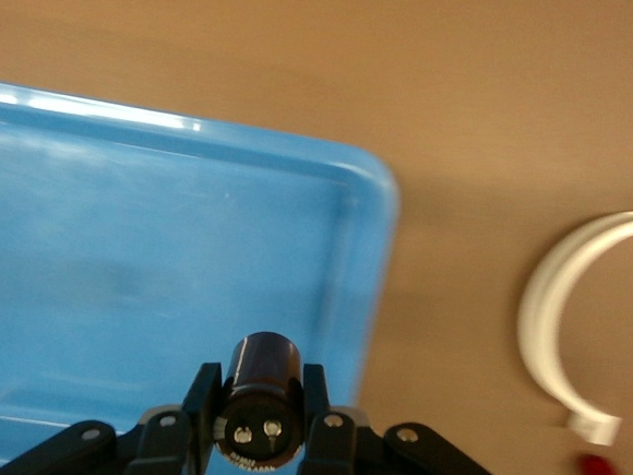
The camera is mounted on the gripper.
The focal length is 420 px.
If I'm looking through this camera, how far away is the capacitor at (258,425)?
128 millimetres.
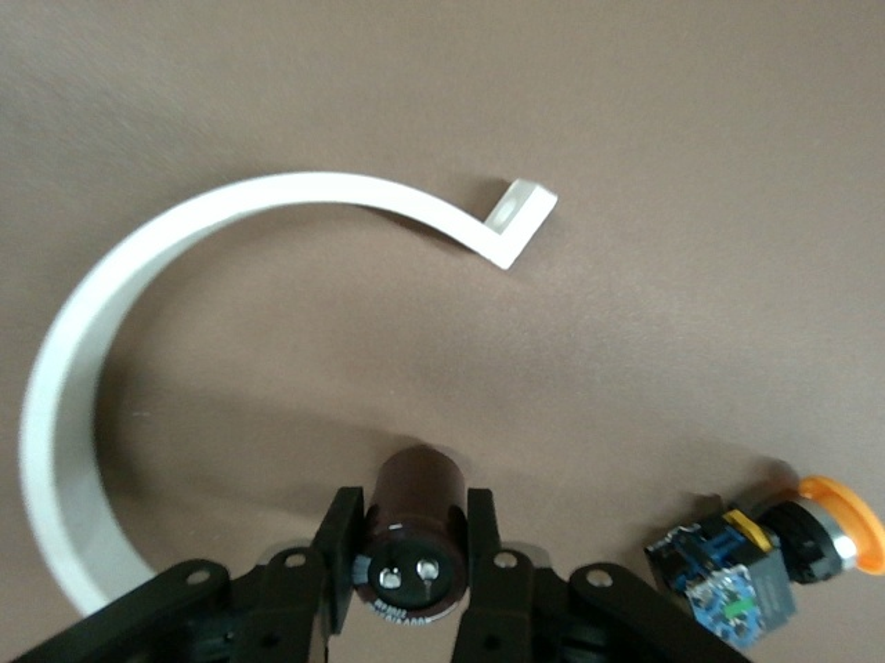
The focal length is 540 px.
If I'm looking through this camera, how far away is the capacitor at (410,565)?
130 millimetres.
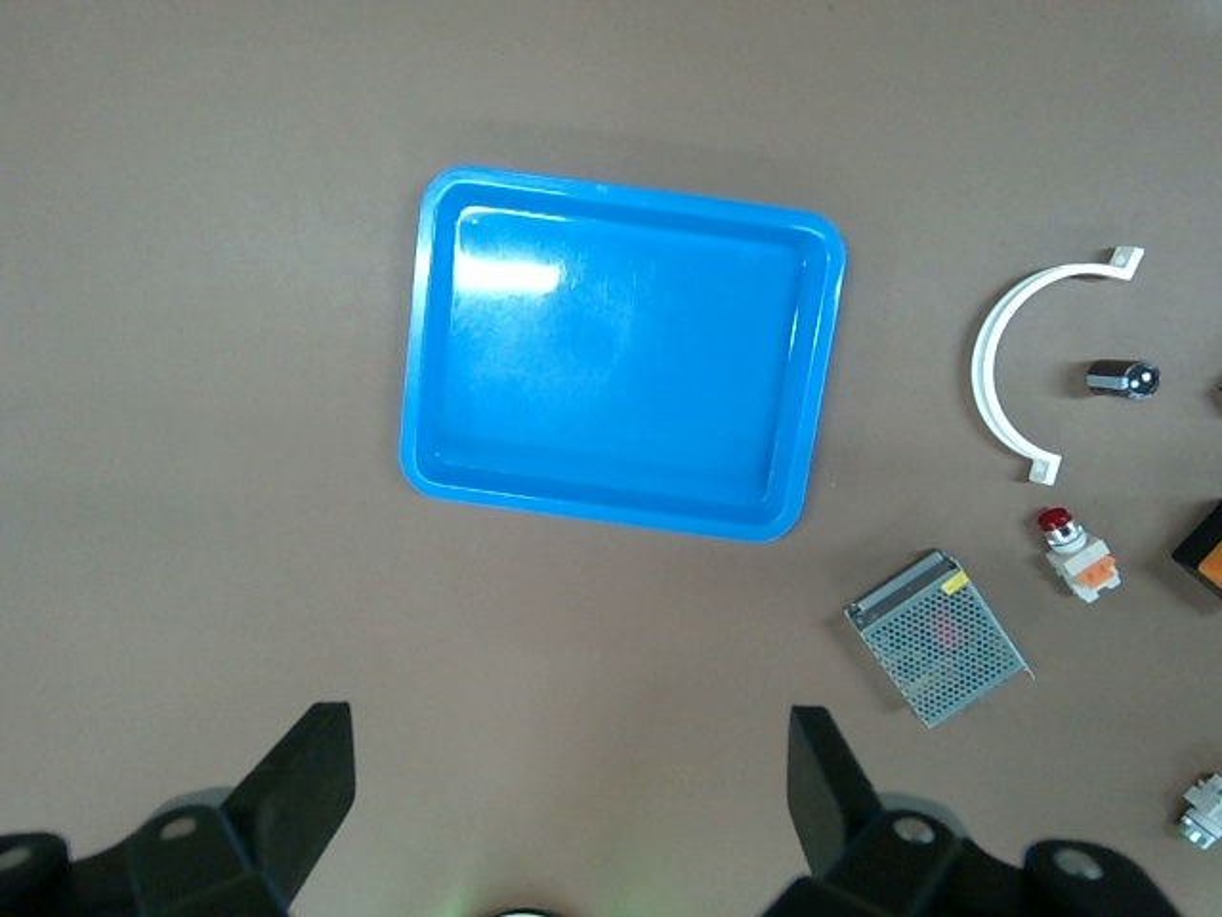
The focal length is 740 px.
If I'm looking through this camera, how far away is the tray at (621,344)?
617 millimetres.
